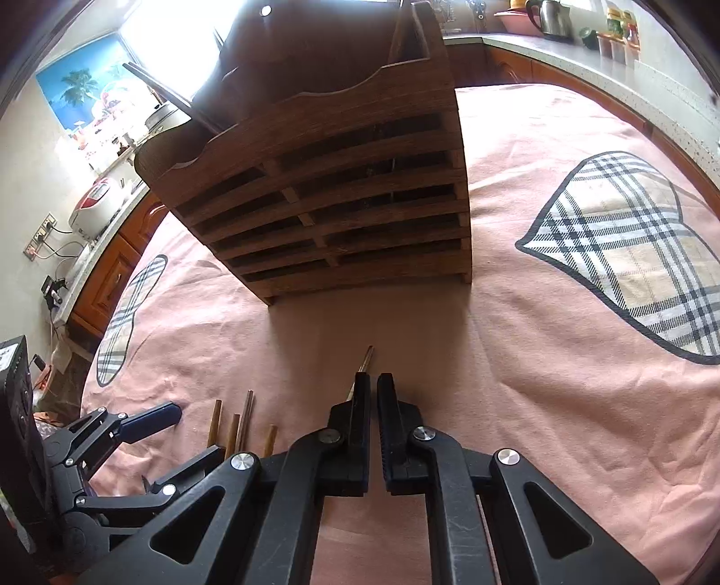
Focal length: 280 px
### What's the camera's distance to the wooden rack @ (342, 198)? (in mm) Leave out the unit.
109

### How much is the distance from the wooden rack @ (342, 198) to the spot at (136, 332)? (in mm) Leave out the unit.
302

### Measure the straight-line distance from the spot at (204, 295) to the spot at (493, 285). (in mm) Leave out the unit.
235

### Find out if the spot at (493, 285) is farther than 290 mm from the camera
no

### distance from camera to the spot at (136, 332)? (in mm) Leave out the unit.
242

